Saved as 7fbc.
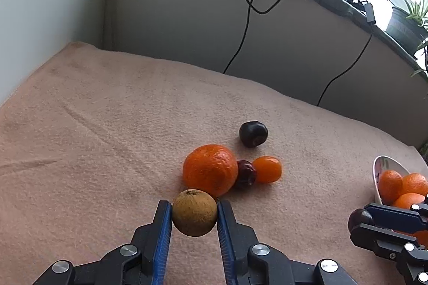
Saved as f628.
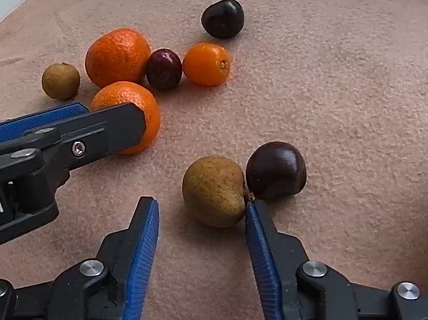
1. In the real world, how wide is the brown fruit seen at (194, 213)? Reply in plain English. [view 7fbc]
About 2.3 centimeters across.
